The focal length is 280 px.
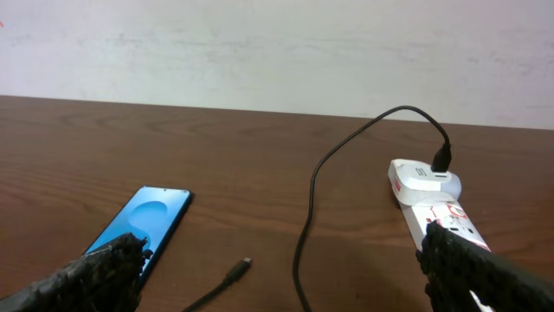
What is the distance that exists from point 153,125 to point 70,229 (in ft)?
0.919

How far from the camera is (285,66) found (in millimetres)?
573

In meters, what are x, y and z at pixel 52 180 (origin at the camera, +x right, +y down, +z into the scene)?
(-0.324, 0.038, 0.405)

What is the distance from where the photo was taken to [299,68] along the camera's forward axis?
571 mm

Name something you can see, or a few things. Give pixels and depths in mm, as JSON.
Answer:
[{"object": "strip", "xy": [443, 214], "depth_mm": 316}]

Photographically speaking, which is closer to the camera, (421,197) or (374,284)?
(374,284)

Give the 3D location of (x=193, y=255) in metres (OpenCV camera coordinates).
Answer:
(-0.086, 0.107, 0.297)

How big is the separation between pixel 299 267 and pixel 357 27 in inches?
17.46

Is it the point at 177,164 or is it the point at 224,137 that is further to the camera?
the point at 224,137

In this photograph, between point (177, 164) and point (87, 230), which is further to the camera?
point (177, 164)

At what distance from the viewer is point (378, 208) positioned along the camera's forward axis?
36.2 cm

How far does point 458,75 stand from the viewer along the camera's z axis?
54.6 cm

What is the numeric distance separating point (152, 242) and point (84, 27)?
0.529 meters

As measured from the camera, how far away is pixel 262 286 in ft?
0.877

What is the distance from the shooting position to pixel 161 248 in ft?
0.983

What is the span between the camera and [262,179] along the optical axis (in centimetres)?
41.3

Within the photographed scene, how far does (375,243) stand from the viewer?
311mm

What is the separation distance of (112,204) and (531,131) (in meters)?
0.760
